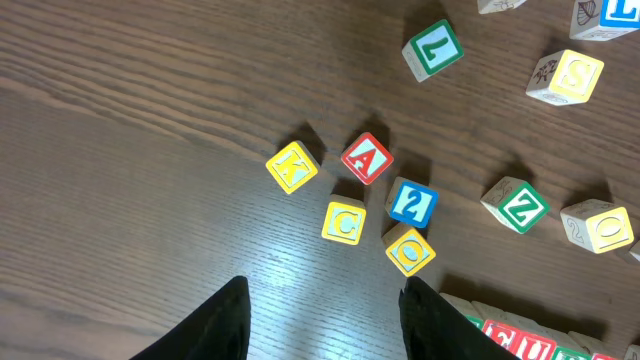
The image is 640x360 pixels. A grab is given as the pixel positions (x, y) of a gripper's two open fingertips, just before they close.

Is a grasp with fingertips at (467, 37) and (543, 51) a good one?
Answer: No

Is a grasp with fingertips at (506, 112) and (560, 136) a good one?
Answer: No

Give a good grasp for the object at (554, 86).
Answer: [[535, 115], [563, 43]]

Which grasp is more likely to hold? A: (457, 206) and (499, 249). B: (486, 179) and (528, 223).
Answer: B

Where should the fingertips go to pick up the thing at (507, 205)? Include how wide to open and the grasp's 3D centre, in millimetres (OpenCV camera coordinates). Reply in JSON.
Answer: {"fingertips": [[472, 231], [539, 167]], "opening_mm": 73, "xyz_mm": [151, 16, 266]}

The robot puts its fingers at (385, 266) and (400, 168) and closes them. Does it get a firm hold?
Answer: Yes

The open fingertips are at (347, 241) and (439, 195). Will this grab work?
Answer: No

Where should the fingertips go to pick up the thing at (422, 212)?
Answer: [[372, 220], [436, 218]]

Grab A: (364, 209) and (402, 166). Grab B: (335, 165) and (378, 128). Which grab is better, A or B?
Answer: B

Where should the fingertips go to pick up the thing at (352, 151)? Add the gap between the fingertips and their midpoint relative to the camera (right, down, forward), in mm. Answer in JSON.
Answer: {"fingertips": [[342, 176], [389, 138]], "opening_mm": 49, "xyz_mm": [35, -19, 266]}

